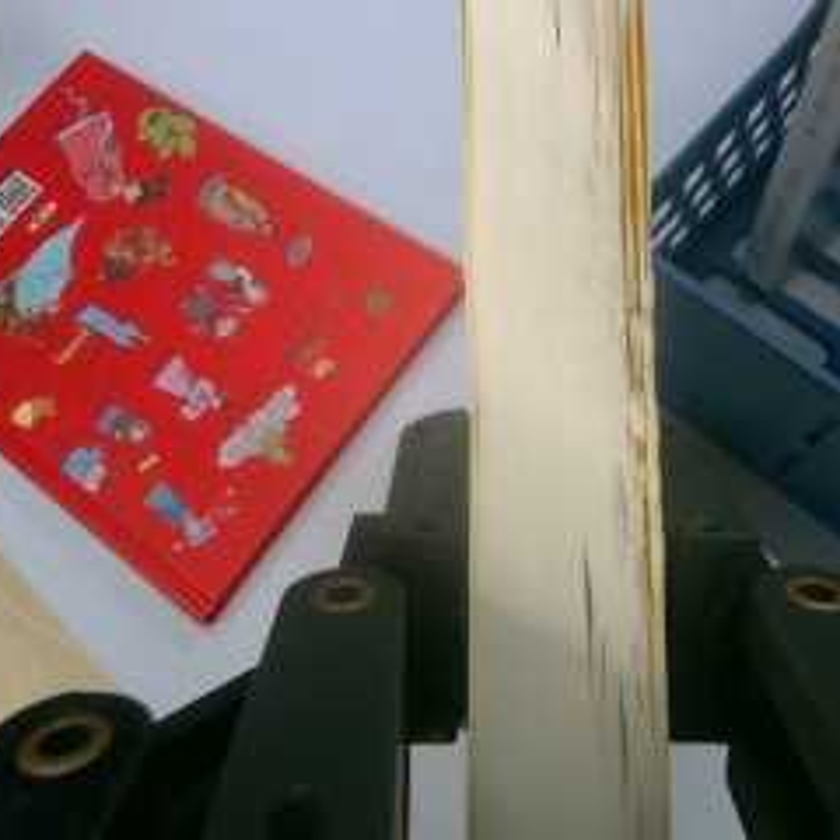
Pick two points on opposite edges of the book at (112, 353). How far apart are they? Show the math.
Real span ≈ 17.3 cm
Endpoints: (22, 466), (269, 158)
Span in the image = √((269 - 22)² + (466 - 158)²) = 395 px
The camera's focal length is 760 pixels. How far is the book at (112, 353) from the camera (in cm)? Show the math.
Distance = focal length × real span / span in the image = 760 × 17.3 / 395 = 33.3 cm
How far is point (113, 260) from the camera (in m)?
0.34
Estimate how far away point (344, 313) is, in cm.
32.0
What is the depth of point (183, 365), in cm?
32.3
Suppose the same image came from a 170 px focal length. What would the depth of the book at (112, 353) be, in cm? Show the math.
Distance = focal length × real span / span in the image = 170 × 17.3 / 395 = 7.4 cm
